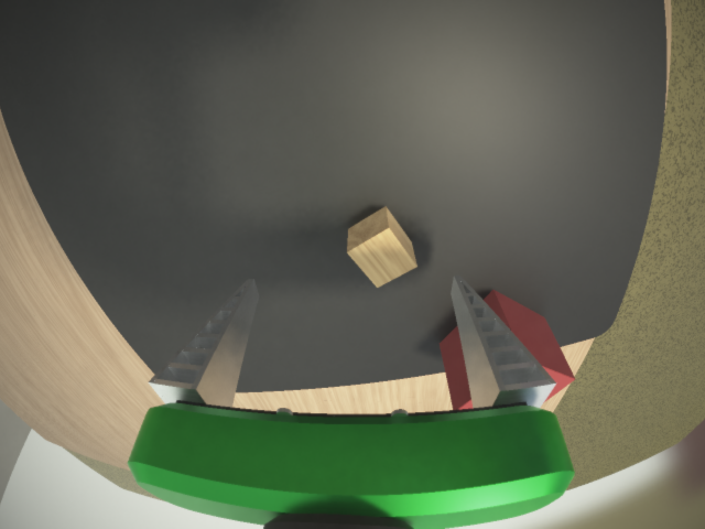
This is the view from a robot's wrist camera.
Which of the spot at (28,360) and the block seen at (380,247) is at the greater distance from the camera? the spot at (28,360)
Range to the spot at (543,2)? roughly 10.0 centimeters
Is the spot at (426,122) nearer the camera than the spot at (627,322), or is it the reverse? the spot at (426,122)
